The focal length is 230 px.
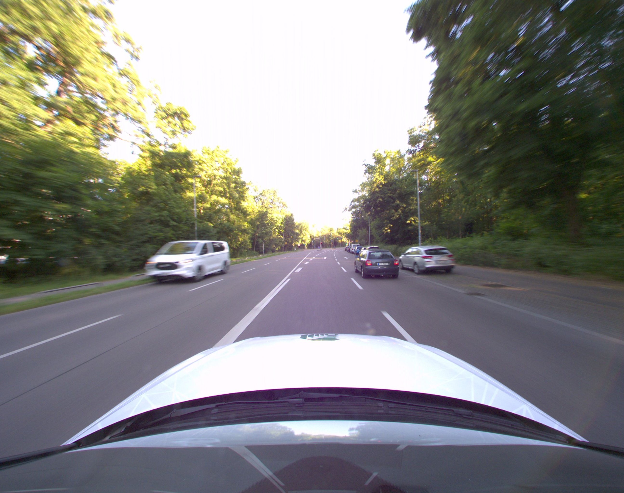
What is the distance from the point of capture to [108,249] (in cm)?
1368

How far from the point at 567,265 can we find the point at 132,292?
16.6 m

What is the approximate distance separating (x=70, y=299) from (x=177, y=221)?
14188 mm

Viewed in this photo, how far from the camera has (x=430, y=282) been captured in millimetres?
9566

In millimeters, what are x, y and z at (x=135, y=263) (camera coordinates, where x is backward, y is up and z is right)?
(-16227, -1270, -12560)

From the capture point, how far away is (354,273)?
43.2ft

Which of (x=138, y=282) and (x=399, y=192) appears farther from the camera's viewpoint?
(x=399, y=192)

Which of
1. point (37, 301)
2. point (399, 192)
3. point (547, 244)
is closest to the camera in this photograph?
point (37, 301)

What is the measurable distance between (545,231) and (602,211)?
21.9 meters

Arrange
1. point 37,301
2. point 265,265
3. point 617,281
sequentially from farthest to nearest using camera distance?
1. point 265,265
2. point 617,281
3. point 37,301

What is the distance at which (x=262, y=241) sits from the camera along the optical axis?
46158 mm

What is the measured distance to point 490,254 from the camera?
1353cm

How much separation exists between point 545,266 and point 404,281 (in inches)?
266

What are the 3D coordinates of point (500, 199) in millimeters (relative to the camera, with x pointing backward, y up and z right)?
(-11559, 2208, 9101)

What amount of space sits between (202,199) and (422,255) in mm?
22787

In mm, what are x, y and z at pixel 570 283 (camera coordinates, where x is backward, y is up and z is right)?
(-7786, -1250, 8482)

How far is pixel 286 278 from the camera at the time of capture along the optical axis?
11.4 meters

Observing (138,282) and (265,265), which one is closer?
(138,282)

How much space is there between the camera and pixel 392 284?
9.33m

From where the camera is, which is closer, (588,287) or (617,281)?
(588,287)

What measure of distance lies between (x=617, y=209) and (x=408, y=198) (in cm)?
1745

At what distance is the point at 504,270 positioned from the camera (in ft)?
38.4

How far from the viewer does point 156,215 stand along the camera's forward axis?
18.1m
